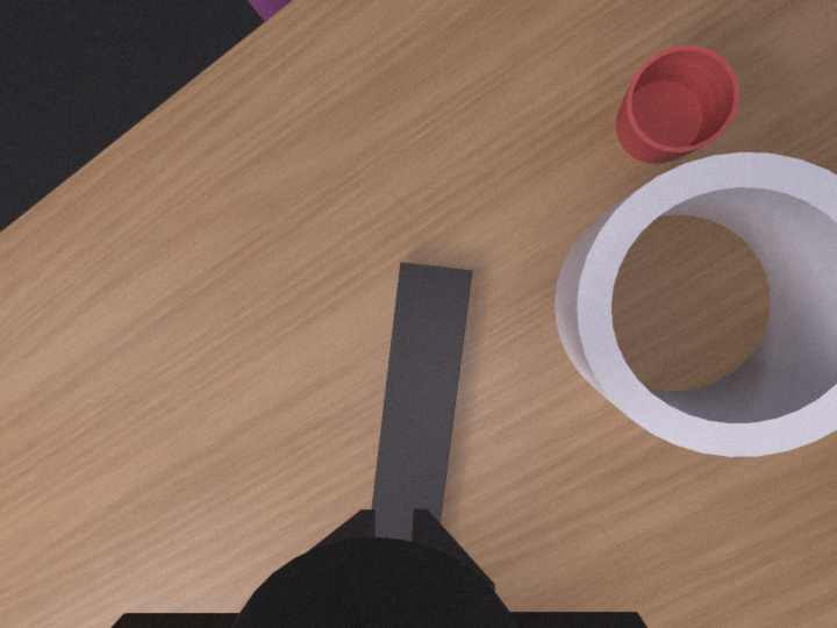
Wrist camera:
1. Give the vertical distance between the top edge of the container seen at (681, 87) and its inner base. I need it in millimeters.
19
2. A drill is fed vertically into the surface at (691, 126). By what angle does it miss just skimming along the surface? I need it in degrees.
90
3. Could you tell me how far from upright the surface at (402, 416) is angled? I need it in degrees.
90
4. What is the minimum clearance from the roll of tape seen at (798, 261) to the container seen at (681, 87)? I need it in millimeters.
9
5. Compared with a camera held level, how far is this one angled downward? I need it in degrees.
81
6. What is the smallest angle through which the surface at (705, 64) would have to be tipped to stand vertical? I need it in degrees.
5
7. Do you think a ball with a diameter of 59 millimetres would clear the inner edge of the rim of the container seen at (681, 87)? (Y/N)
N
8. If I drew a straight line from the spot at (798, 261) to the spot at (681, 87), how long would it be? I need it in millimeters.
83
